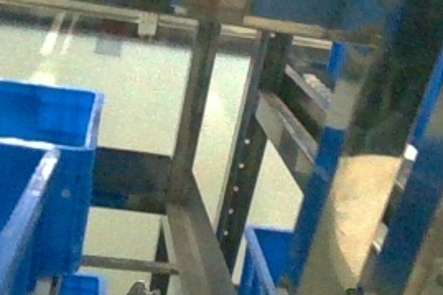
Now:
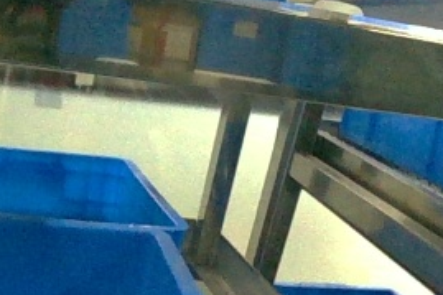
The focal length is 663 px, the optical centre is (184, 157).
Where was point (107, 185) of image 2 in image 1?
[80, 117]
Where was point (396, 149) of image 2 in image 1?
hidden
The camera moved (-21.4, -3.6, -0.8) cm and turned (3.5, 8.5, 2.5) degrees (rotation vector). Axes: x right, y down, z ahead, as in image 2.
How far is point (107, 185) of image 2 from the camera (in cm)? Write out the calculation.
In image 1: (80, 117)
Lens distortion: small
Corrected for the turn = (80, 117) rotated by (-3.5, -8.5, -2.5) degrees = (-25, 164)
Parallax in x = -25 - 107 = -132 px
Pixels from centre = -25 - 184 = -209 px
Depth = (focal length * move right - pixels from centre * move ahead) / parallax = (663 * (-21.4) - (-209) * (-0.8)) / (-132) = (-14188.2 - 167.2) / (-132) = -14355.4 / (-132) = 108.8 cm
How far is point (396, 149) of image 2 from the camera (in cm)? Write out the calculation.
In image 1: hidden, so can't triangulate
Depth ≈ 105.4 cm
